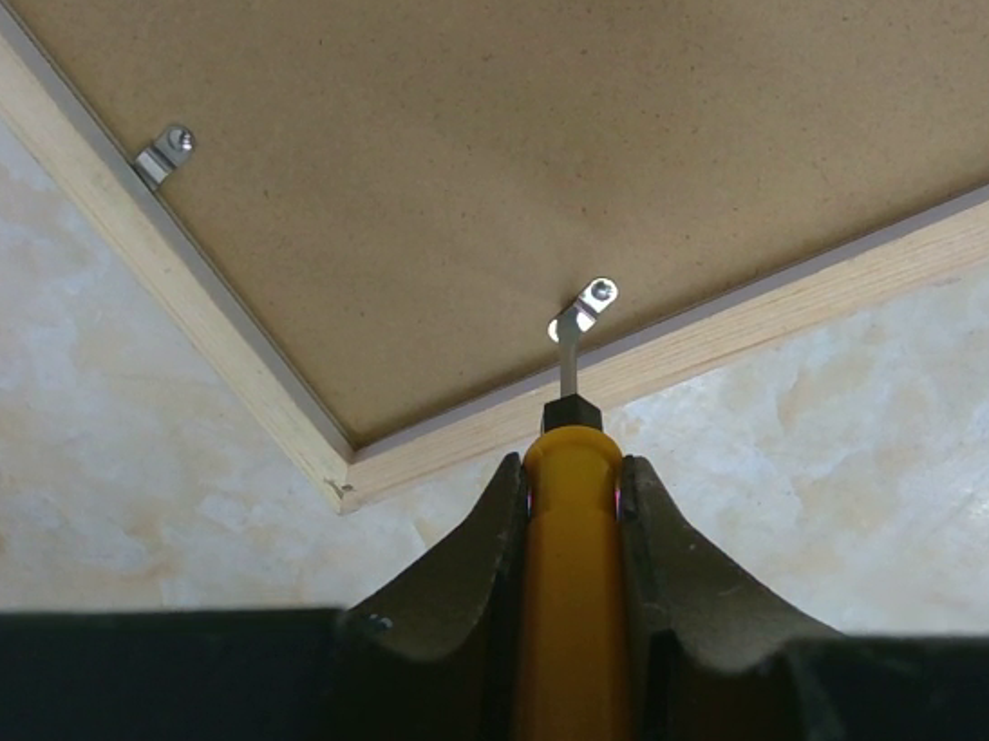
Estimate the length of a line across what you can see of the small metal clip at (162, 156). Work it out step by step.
Physical size ≈ 1.7 cm
Edge pixels: (141, 176), (189, 132)
Apparent size = √((189 − 141)² + (176 − 132)²) = 65 px
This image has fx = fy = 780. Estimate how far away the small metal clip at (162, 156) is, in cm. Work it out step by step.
Depth = focal length × physical size / apparent size = 780 × 1.7 / 65 = 20.4 cm
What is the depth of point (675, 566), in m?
0.092
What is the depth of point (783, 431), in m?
0.234
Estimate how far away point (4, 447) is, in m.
0.257
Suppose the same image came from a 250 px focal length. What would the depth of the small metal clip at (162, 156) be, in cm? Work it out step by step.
Depth = focal length × physical size / apparent size = 250 × 1.7 / 65 = 6.5 cm
